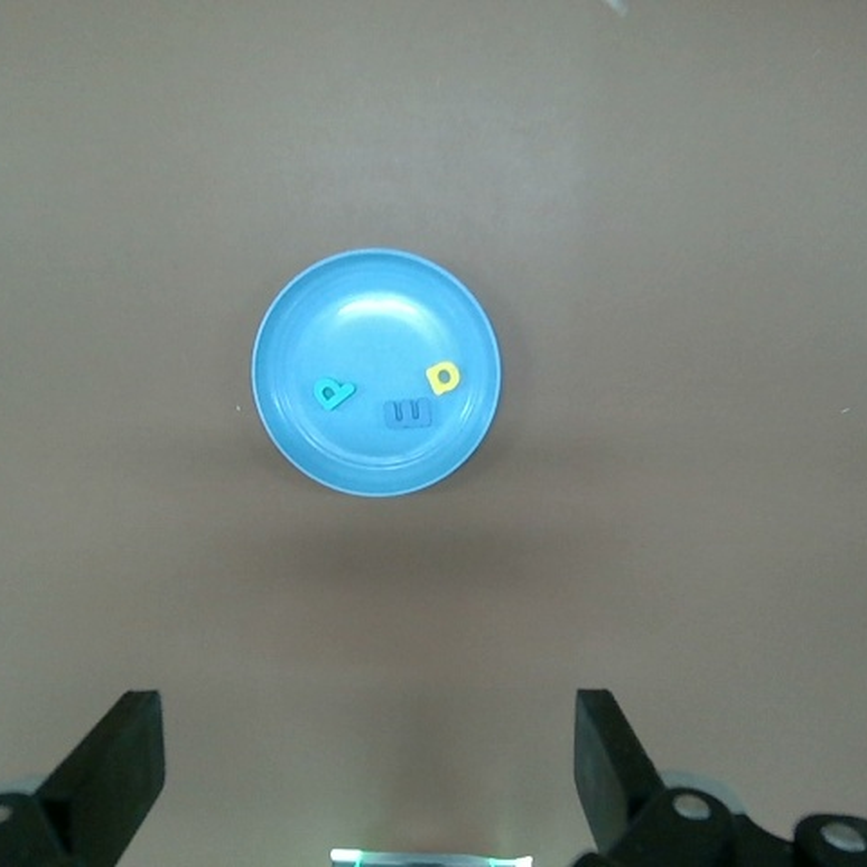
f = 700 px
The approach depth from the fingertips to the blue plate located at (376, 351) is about 41.6 cm.
